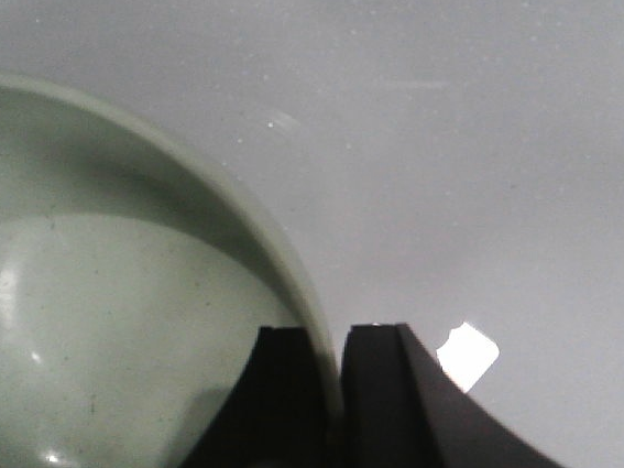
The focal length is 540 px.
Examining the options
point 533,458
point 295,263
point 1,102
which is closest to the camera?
point 533,458

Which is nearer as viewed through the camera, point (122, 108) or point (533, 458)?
point (533, 458)

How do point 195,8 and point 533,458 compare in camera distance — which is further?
point 195,8

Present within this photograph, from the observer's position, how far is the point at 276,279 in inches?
5.99

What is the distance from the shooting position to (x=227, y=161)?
0.502 feet

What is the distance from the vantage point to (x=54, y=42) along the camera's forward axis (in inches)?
6.05

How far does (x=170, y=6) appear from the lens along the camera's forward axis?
0.147 metres

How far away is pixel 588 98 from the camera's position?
0.136 meters

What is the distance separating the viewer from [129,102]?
15.4 centimetres

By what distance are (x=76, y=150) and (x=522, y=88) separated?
11.5cm

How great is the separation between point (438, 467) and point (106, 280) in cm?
10.7

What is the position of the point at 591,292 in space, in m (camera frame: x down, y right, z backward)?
(0.016, 0.075, -0.146)

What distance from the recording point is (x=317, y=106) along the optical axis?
0.146m

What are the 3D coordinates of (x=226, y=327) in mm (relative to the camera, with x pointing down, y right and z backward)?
(26, -24, -150)

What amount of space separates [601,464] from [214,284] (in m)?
0.121

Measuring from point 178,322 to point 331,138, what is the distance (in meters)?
0.066

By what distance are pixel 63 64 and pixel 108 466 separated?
0.368 ft

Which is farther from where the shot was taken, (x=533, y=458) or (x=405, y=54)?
(x=405, y=54)

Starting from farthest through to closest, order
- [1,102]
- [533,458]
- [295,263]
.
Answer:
[295,263] > [1,102] > [533,458]

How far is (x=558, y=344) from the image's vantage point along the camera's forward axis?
0.150 m

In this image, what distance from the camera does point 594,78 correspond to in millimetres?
135

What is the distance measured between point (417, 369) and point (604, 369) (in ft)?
0.277

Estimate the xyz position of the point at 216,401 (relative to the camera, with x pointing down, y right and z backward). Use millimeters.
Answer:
(46, -26, -151)
